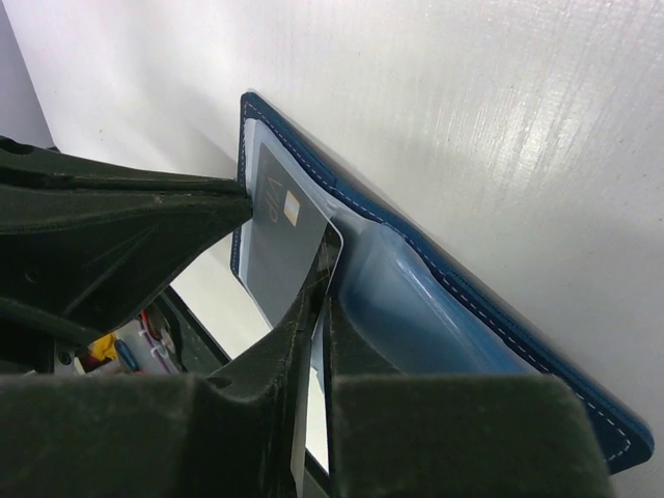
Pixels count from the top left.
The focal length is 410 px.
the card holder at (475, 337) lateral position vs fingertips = Right 1.5 in
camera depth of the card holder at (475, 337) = 3.8 in
